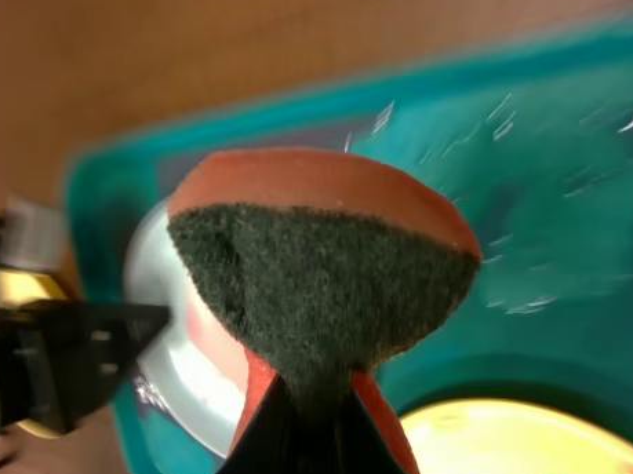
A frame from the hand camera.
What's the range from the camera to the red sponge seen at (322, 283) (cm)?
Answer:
Its depth is about 7.6 centimetres.
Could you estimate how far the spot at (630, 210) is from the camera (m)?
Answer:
About 0.197 metres.
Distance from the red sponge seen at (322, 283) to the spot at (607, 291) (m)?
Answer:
They're about 0.188 metres apart.
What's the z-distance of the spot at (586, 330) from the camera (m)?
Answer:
The camera is 0.215 metres from the spot at (586, 330).
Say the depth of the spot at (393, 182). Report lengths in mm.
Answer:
Around 80 millimetres.
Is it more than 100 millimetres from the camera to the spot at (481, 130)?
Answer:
yep
